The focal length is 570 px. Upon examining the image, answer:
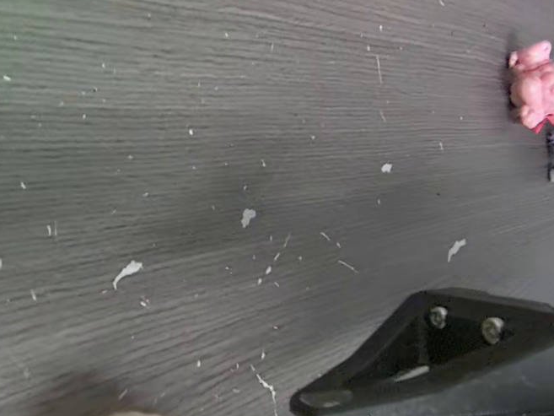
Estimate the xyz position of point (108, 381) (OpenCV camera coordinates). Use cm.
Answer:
(-6.3, 6.1, 20.0)

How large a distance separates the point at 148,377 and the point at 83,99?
10.4cm

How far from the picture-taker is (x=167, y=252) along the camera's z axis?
229mm

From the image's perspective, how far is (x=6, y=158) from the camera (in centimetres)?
17.3

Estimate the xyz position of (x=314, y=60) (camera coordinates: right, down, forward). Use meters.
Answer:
(0.016, -0.073, 0.322)

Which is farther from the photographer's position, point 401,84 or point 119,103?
point 401,84

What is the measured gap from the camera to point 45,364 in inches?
7.07

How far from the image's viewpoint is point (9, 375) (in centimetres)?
16.9

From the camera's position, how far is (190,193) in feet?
0.79

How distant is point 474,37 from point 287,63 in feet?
0.82

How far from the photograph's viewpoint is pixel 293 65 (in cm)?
30.6

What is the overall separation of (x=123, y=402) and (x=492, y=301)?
5.08 inches

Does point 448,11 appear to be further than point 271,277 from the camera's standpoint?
Yes

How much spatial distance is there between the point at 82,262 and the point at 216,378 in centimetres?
8.6

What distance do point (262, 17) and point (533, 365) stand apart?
190 millimetres

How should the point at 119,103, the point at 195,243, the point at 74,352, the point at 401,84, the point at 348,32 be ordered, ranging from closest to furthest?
the point at 74,352 < the point at 119,103 < the point at 195,243 < the point at 348,32 < the point at 401,84

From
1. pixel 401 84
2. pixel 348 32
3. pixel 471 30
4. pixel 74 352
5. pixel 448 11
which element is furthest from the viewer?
pixel 471 30

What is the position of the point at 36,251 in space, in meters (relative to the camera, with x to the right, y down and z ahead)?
(-0.082, 0.014, 0.180)

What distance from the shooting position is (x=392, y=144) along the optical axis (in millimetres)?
387

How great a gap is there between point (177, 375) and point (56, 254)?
7.5 cm

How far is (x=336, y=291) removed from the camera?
0.33m

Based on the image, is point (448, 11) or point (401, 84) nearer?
point (401, 84)

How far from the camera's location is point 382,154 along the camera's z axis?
0.38 m
